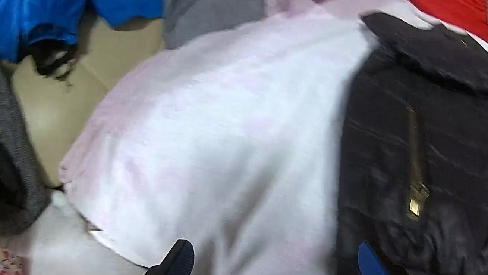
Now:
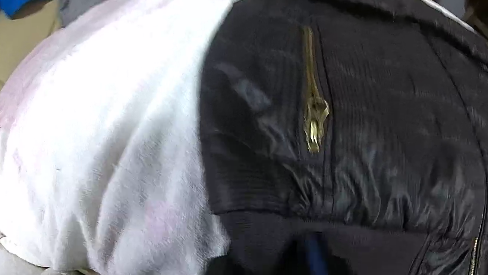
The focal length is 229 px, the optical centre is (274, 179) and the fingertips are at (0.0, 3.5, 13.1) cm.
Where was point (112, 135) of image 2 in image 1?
[257, 178]
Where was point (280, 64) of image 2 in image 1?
[394, 147]
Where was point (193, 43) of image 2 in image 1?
[321, 109]
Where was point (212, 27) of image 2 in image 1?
[334, 93]
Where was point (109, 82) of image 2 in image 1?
[246, 128]
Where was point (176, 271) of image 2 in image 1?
out of view
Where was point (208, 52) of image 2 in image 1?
[342, 130]
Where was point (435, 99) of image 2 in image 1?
out of view
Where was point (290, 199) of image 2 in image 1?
[389, 252]
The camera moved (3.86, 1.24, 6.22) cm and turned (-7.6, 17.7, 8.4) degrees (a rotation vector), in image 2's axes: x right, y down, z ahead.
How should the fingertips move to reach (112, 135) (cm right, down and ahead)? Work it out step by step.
Match in image 1: (257, 178)
Lens distortion: too large to triangulate
Estimated depth: about 13.8 cm
Right of the camera: about -12.2 cm
Down from the camera: about -3.3 cm
From the fingertips = (right, down, depth) - fingertips = (-12.2, -3.3, 13.8) - (0.0, 3.5, 13.1) = (-12.2, -6.8, 0.7) cm
Would closing now pinch that exact spot? no
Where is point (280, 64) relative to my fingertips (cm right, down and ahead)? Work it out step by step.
Match in image 1: (394, 147)
Lens distortion: too large to triangulate
Estimated depth: about 14.5 cm
Right of the camera: about 0.4 cm
Down from the camera: about -8.0 cm
From the fingertips = (right, down, depth) - fingertips = (0.4, -8.0, 14.5) - (0.0, 3.5, 13.1) = (0.4, -11.5, 1.4) cm
Would closing now pinch that exact spot? no
